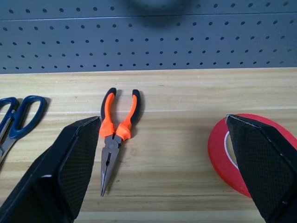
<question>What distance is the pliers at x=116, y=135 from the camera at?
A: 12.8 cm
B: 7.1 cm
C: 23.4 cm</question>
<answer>C</answer>
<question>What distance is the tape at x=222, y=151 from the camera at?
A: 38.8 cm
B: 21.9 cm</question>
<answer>B</answer>
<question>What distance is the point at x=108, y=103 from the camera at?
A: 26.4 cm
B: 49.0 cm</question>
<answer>A</answer>
